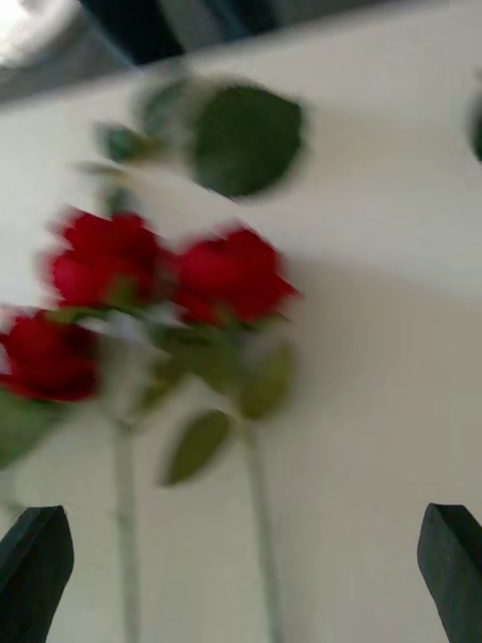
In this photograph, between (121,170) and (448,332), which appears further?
(121,170)

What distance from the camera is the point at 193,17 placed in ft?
4.38

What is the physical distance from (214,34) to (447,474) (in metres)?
1.50

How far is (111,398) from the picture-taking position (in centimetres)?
31.1

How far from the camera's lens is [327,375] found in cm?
27.1

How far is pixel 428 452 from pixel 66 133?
409mm

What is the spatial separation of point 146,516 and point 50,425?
108mm

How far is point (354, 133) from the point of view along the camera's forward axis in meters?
0.30

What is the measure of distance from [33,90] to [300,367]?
5.611ft

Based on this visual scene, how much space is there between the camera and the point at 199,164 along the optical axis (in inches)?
12.41

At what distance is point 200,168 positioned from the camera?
1.038 ft

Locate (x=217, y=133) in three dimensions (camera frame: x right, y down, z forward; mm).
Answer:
(-14, -144, 298)

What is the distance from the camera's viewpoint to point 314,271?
0.29 metres

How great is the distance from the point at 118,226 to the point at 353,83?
0.22 meters

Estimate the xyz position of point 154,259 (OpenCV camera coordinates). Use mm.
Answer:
(-55, -42, 265)

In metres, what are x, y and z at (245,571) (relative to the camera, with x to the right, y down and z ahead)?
(0.006, 0.166, 0.261)

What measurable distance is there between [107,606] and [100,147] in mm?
376

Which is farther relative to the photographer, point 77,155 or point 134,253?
point 77,155

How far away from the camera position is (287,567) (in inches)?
10.05

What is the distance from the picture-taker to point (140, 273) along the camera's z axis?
0.25 metres

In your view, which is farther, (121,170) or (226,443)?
(121,170)
